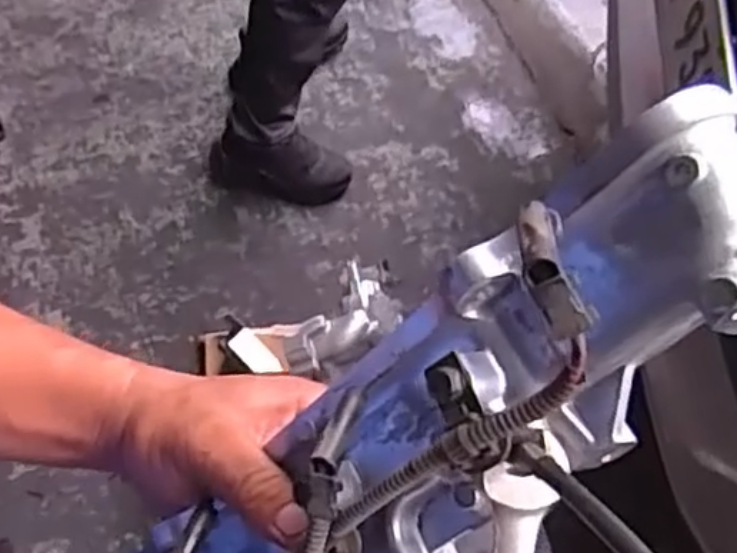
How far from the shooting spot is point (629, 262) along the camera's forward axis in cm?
27.9

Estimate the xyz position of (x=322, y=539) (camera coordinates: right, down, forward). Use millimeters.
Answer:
(-17, 90, 290)

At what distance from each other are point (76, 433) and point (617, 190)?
24.9cm

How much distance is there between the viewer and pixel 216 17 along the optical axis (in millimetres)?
1802

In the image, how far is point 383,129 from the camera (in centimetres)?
176.7

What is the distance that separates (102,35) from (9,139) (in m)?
0.333

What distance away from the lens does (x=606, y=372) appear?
0.290 meters

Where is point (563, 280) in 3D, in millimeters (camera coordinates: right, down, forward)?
(49, 2, 239)

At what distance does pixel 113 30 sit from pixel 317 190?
1.966ft

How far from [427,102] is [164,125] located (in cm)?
53.7

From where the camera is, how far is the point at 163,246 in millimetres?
1565

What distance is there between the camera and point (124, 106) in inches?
66.21

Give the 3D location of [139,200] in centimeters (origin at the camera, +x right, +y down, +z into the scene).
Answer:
(-44.2, -14.1, 159.9)

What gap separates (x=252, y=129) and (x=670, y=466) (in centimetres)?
87.9

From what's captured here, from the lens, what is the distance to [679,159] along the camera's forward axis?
0.873 ft

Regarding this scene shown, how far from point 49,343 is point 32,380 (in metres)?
0.019

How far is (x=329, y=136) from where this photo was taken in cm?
173.0

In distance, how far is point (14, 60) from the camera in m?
1.719
